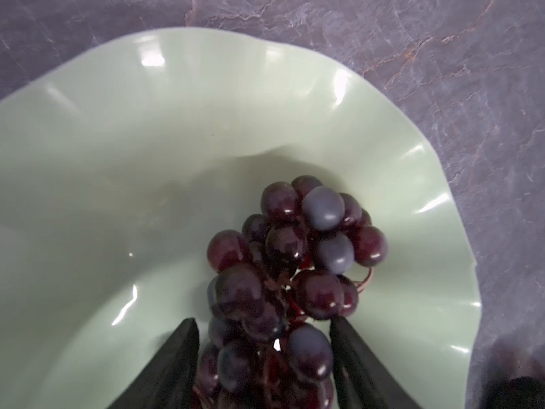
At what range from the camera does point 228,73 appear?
8.6cm

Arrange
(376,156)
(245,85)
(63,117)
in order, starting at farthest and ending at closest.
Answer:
(376,156), (245,85), (63,117)

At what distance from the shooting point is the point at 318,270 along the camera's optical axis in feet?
0.320

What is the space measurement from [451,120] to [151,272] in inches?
9.85

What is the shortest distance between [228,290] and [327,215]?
0.154 ft

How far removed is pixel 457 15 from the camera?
20.1cm

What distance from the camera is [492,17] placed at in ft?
0.698

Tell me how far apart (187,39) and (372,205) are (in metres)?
0.111

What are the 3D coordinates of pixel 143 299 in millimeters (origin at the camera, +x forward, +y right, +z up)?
(124, -72, -50)

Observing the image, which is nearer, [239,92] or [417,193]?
[239,92]

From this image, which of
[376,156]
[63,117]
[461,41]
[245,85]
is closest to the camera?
[63,117]

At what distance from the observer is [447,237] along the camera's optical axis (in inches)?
4.75

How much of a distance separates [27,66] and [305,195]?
15.6 cm

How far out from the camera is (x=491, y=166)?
0.708 feet

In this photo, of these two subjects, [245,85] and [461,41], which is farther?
[461,41]

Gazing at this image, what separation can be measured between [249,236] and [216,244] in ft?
0.063

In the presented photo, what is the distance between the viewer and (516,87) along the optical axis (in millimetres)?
224

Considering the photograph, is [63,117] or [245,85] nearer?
[63,117]

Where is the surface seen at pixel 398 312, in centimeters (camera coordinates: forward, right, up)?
(13.6, 7.1, -5.7)

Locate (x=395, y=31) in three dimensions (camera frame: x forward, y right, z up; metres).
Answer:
(0.181, 0.093, 0.124)

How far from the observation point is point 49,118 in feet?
0.215

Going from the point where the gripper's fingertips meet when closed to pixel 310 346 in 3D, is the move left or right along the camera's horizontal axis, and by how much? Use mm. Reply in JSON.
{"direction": "right", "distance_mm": 20}

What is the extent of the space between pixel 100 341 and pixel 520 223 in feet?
1.113

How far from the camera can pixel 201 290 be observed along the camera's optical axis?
5.29 inches

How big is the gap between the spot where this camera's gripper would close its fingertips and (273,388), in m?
0.018

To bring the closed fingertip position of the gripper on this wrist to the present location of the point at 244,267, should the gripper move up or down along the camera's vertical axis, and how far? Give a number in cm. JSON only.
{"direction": "up", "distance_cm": 2.8}

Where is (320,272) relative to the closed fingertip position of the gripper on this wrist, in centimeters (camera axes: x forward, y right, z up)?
(0.2, 2.7, 2.4)
